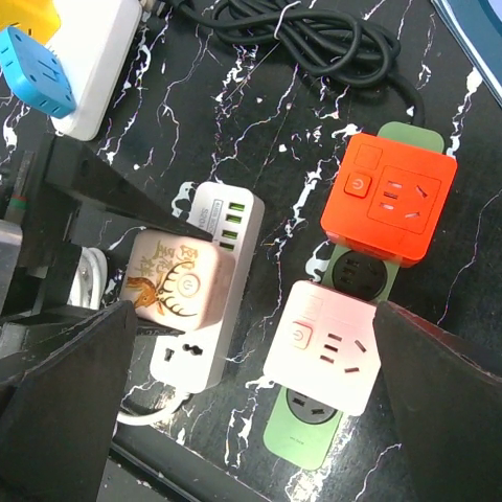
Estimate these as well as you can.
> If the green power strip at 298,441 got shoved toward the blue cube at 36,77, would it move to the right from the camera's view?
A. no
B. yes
A. no
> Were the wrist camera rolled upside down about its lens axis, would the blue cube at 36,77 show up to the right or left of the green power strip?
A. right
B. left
A. right
